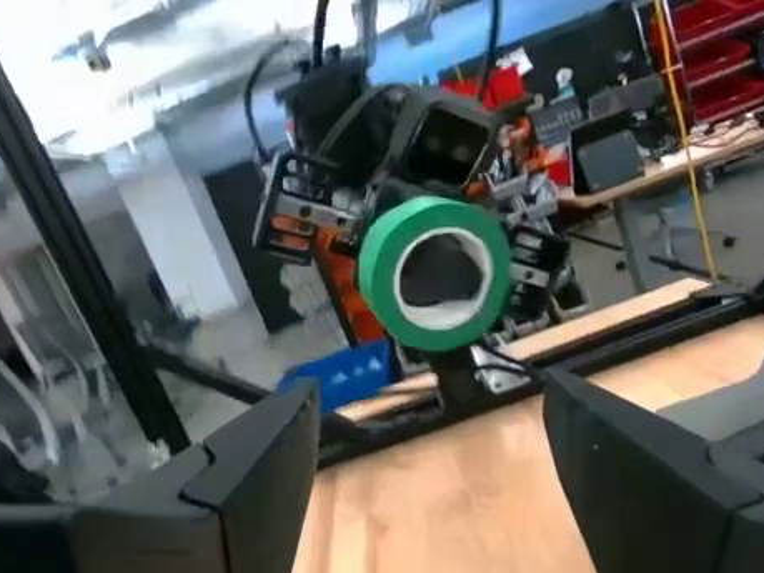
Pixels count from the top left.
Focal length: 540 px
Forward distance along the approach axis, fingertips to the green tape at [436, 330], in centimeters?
About 10.8 centimeters, forward only.
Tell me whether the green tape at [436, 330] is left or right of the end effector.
Right for the green tape at [436, 330].
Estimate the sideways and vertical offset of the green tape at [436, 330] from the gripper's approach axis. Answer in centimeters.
Go 1.4 centimeters to the right and 3.4 centimeters down.
